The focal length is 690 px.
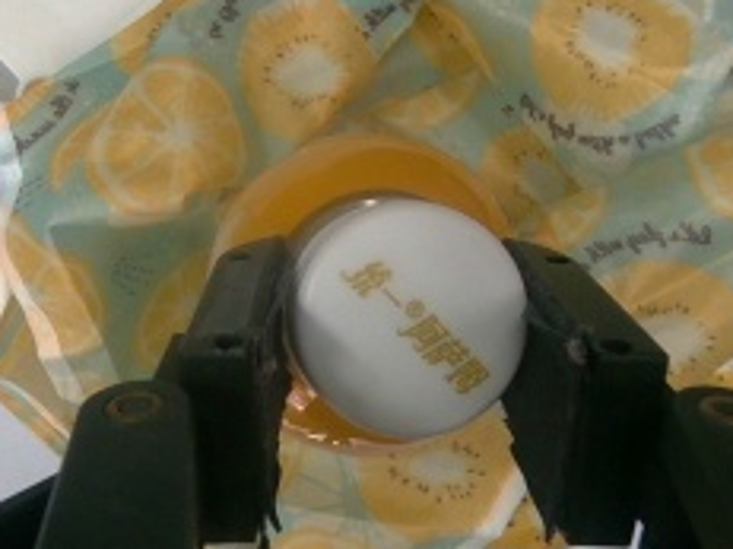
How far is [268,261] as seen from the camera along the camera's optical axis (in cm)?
10.2

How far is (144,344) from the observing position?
23.9 cm

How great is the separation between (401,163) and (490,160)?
0.128 m

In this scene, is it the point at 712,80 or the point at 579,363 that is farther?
the point at 712,80

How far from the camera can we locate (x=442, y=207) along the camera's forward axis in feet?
0.317

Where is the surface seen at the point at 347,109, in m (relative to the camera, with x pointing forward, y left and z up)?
(0.234, 0.007, 0.056)

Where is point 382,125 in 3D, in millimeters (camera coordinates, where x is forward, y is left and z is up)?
(256, -6, 55)

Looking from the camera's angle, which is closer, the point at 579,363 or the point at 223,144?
the point at 579,363

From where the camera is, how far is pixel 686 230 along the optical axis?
19.7 centimetres

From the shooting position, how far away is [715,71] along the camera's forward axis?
0.203 m

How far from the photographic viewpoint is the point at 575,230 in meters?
0.208

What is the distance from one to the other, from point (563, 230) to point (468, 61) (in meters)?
0.081

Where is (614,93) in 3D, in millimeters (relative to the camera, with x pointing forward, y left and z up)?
(213, -75, 55)

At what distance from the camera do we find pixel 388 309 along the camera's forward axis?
94 mm

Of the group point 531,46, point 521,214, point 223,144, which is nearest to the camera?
point 223,144

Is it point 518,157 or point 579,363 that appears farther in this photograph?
point 518,157

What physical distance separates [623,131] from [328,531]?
149mm

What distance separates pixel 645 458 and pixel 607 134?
0.157 meters

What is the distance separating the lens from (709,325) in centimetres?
20.3

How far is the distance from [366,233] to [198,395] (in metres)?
0.032

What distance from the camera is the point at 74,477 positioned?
59mm

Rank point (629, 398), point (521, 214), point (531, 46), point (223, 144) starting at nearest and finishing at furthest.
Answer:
point (629, 398), point (223, 144), point (531, 46), point (521, 214)

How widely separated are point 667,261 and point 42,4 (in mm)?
233
